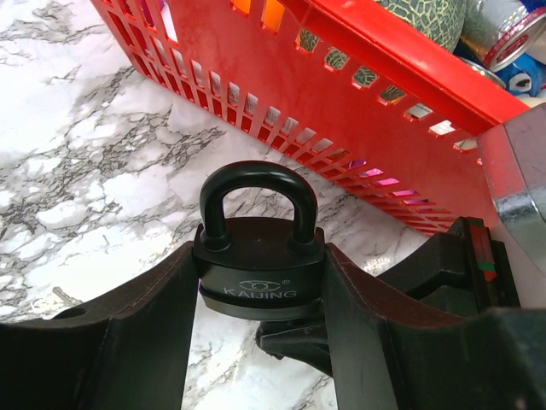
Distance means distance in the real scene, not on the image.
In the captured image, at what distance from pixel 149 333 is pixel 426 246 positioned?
0.387 ft

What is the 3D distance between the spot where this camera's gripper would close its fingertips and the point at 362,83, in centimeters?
9.8

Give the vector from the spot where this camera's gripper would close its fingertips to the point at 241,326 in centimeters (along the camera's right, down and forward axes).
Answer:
(-2.6, 9.3, 16.9)

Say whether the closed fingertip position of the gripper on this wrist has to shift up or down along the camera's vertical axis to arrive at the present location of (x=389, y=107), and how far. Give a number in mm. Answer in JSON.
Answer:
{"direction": "up", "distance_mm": 69}

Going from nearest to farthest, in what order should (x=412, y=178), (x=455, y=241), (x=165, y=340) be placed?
(x=165, y=340), (x=455, y=241), (x=412, y=178)

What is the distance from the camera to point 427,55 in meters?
0.12

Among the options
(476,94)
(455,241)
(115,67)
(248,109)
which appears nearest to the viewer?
(476,94)

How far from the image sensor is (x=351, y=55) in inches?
5.09

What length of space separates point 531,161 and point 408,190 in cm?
16.5

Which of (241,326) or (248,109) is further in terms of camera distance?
(241,326)

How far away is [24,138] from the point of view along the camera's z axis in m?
0.29

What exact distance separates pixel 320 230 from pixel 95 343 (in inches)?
3.87

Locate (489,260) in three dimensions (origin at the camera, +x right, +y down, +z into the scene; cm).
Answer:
(8.8, 2.1, 13.7)

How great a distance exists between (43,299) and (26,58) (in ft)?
0.72

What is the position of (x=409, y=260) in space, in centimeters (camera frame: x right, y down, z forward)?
(6.3, 2.4, 15.5)

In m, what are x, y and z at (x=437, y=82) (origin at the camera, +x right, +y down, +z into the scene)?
(0.058, -0.045, 0.118)

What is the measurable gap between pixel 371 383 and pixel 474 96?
0.345 ft

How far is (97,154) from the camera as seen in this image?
0.31 metres

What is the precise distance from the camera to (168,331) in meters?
0.10

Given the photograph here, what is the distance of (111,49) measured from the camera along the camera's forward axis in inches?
12.64

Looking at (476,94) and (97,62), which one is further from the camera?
(97,62)

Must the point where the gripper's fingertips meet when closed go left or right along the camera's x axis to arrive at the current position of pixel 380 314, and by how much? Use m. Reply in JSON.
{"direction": "right", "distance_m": 0.029}

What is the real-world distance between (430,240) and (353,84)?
0.08 meters

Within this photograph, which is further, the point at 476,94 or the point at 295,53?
the point at 295,53

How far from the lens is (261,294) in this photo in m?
0.13

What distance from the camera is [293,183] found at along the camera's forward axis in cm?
11.5

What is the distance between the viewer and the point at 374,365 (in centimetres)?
7.0
